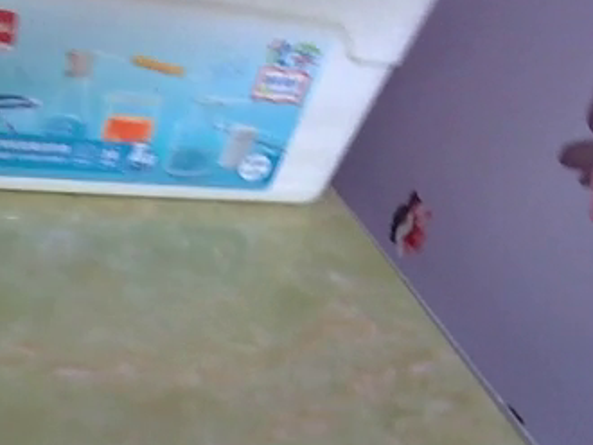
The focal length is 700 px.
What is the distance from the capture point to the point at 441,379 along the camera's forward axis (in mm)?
364

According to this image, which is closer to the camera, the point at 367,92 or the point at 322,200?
the point at 367,92

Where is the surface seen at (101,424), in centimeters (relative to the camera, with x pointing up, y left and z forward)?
(-8.0, 7.7, 26.5)

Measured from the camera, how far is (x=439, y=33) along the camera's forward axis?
1.658 ft

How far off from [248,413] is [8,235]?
0.152 metres

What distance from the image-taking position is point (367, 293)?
40.6 cm

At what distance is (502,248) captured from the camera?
1.490 ft

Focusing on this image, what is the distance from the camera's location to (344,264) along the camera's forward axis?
1.380ft

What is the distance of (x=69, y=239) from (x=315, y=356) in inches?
5.48

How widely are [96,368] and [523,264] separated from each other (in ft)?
0.882

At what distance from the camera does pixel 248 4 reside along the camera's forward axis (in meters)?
0.341

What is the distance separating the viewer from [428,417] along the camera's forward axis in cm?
33.7

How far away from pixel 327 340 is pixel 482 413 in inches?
3.28

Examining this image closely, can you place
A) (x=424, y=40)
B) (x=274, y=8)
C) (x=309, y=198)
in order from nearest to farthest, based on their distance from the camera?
(x=274, y=8), (x=309, y=198), (x=424, y=40)

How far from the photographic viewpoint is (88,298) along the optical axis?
32.1 centimetres

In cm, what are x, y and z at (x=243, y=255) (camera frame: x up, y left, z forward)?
(-1.9, 3.0, 39.4)

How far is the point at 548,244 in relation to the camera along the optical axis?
425 millimetres

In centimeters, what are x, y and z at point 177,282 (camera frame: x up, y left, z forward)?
(-3.1, 6.1, 35.4)

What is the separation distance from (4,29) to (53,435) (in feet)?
0.585

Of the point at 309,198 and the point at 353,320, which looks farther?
the point at 309,198

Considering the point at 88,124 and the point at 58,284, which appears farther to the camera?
the point at 88,124

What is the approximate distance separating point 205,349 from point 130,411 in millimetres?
56

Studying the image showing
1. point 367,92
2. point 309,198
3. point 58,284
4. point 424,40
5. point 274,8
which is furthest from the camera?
point 424,40
